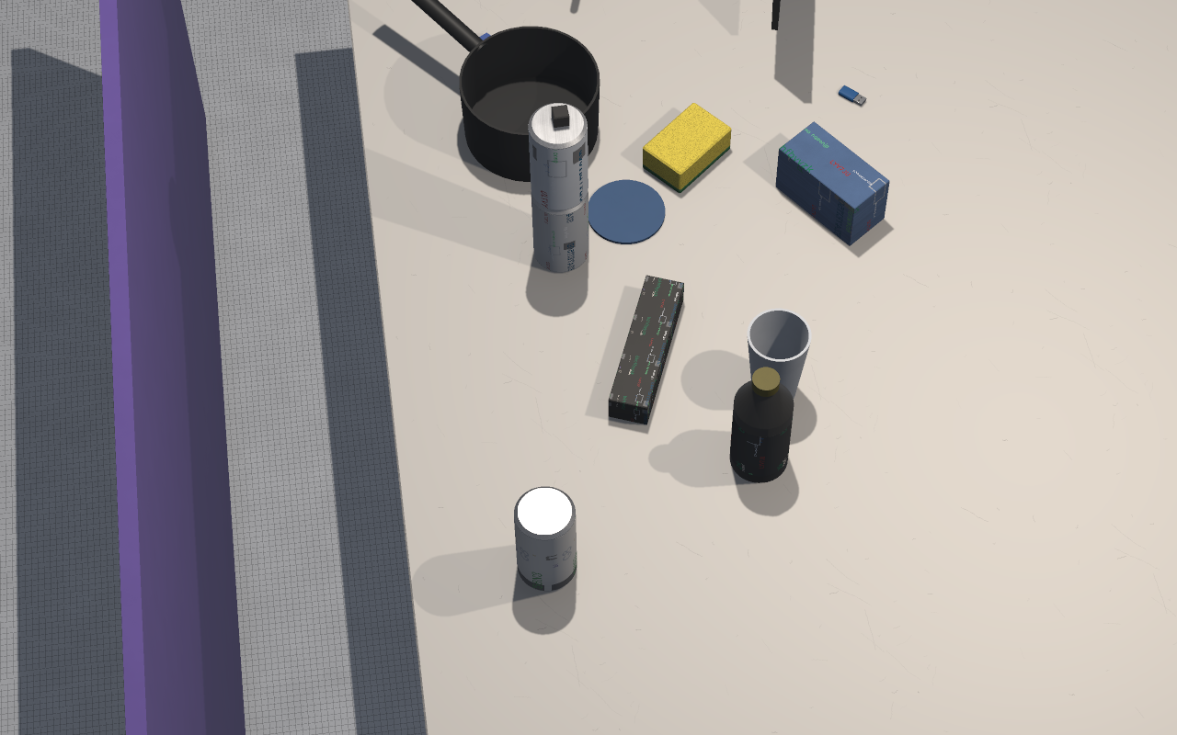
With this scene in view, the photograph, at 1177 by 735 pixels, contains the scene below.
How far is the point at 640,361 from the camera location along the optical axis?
2.89m

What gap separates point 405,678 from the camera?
3.55m

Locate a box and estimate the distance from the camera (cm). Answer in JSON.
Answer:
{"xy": [831, 183], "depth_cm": 298.0}

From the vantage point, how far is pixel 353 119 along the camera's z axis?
13.452 feet

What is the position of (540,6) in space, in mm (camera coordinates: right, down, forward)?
(-62, -462, 3234)

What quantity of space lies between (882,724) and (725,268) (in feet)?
2.01

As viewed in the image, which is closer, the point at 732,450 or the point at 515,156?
the point at 732,450

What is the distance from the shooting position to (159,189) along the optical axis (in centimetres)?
317.5

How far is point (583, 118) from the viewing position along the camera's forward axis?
2.82m

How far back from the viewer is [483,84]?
123.40 inches

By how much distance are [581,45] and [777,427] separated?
599mm

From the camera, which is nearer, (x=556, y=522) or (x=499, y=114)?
(x=556, y=522)

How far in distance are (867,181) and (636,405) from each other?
1.309ft

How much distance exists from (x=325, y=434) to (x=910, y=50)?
43.61 inches

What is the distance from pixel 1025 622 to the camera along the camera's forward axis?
9.006ft

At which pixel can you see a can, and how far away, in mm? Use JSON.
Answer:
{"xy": [558, 159], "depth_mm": 2819}

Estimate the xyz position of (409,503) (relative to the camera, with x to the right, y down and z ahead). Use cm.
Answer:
(-20.0, 15.2, 283.4)

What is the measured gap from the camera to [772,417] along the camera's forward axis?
2.74 meters

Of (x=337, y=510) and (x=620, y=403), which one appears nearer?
(x=620, y=403)
